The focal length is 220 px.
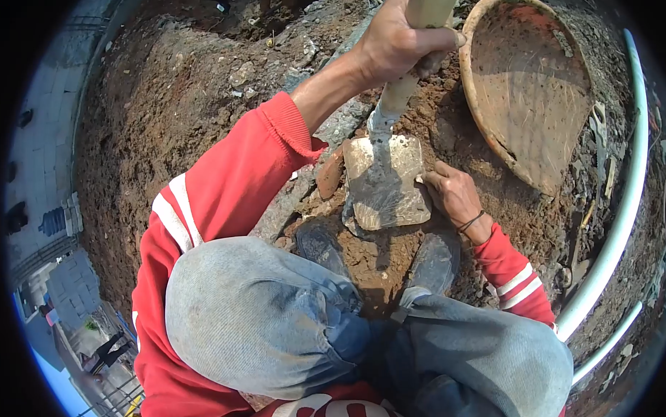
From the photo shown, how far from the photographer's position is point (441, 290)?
1.439 feet

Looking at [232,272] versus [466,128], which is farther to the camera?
[466,128]

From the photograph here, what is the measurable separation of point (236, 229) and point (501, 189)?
1.739 feet

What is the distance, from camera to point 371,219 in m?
0.413

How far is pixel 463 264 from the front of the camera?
471 millimetres

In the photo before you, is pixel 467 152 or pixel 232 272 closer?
pixel 232 272

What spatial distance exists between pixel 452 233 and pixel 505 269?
0.514ft

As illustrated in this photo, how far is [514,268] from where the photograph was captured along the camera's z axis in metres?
0.267

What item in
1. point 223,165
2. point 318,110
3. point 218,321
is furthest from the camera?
point 318,110

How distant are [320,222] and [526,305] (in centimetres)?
44.1

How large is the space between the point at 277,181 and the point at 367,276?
42.2 centimetres

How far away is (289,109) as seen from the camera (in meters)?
0.164

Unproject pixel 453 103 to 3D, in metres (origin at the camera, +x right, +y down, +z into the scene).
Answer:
(0.262, -0.234, 0.398)

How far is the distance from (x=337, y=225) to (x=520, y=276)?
1.289ft

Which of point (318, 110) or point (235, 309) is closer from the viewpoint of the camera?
point (235, 309)

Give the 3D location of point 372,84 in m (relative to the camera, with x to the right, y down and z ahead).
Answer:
(0.035, -0.116, 0.180)

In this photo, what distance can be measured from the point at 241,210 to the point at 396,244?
390 millimetres

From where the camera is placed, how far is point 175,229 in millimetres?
143

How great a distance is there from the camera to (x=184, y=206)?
0.483 ft

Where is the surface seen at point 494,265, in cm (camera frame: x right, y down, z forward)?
(26.6, 9.3, 28.6)

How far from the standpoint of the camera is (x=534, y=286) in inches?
9.52

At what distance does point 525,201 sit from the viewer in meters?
0.395

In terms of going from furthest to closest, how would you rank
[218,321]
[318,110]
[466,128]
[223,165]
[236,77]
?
[236,77] > [466,128] > [318,110] > [223,165] > [218,321]
